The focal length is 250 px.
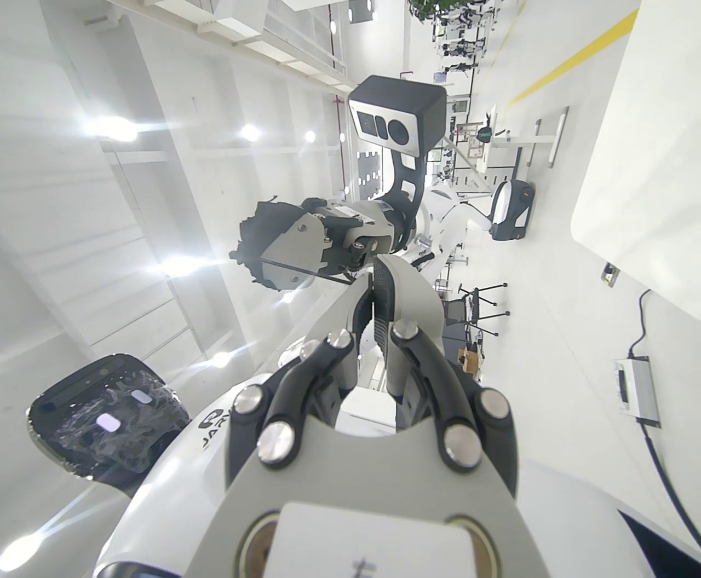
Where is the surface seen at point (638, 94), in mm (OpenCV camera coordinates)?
(439, -289, 400)

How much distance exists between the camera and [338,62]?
23.566 ft

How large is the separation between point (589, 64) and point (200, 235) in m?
5.529

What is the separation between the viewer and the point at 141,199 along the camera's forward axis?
12.418 feet

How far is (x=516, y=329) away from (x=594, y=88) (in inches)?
87.39

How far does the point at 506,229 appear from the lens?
9.061 feet

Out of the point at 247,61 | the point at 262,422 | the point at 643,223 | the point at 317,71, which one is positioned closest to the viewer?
the point at 262,422

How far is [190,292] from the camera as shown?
4.459m

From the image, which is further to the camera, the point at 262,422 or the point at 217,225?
the point at 217,225

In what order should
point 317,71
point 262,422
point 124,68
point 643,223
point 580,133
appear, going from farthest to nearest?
1. point 317,71
2. point 124,68
3. point 580,133
4. point 643,223
5. point 262,422

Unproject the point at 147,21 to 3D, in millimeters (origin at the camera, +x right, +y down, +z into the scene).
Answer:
(-3346, -3713, 3605)

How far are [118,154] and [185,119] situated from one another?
1.183 metres

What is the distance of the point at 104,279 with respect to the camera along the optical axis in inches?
135.85

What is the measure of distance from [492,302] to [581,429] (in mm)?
2406

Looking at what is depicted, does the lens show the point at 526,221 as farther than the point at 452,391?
Yes

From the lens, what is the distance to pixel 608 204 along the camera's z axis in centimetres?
44.7

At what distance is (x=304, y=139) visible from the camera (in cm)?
663.9

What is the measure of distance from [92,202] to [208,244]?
150.4 cm

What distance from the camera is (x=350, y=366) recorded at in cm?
8.3

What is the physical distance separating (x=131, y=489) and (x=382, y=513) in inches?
24.51

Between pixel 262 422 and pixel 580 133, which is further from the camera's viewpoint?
pixel 580 133

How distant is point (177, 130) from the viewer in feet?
13.256

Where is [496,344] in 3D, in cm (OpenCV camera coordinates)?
(177.7, 106.0, 346.2)
